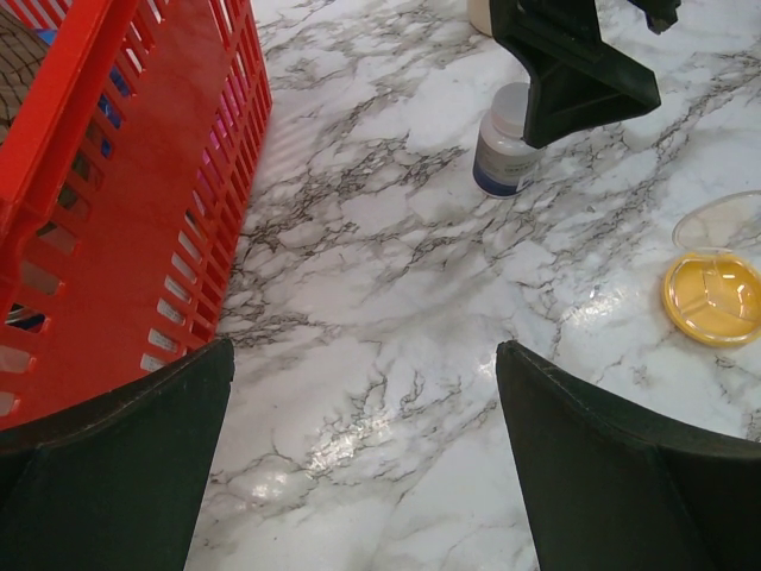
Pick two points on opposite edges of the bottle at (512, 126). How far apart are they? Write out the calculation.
Actual span ≈ 9.1 cm
Endpoints: (501, 196), (520, 84)
Apparent span = √((520 − 501)² + (196 − 84)²) = 114 px
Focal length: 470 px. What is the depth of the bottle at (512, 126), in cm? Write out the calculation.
Depth = focal length × actual span ÷ apparent span = 470 × 9.1 ÷ 114 = 37.5 cm
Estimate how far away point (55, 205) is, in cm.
17.1
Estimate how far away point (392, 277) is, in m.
0.38
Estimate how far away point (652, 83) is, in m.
0.23
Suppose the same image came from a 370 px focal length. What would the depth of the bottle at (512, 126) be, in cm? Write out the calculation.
Depth = focal length × actual span ÷ apparent span = 370 × 9.1 ÷ 114 = 29.5 cm
